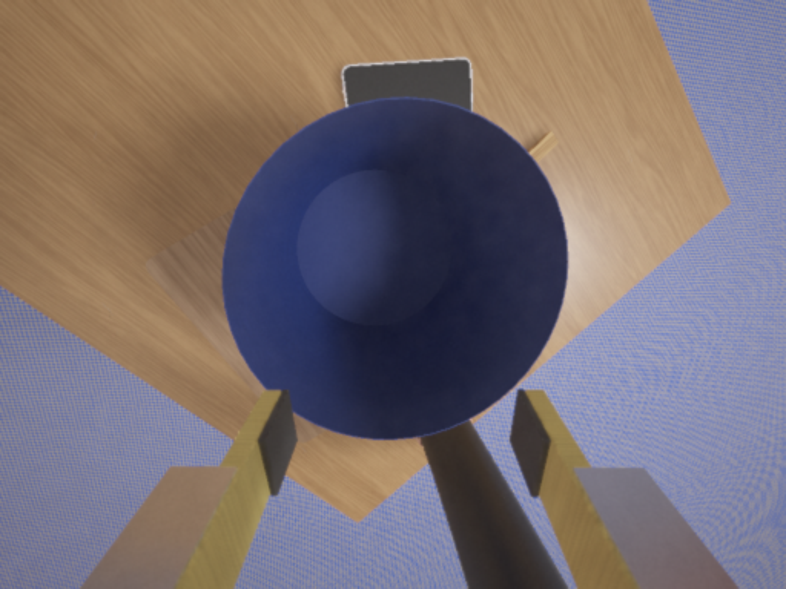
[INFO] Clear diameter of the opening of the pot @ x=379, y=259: 10 in
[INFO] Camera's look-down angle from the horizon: 71 deg
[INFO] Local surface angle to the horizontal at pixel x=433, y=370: 84 deg
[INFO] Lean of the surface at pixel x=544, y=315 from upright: 0 deg
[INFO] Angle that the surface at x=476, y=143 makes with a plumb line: 2 deg
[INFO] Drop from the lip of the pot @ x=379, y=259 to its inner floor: 7 in
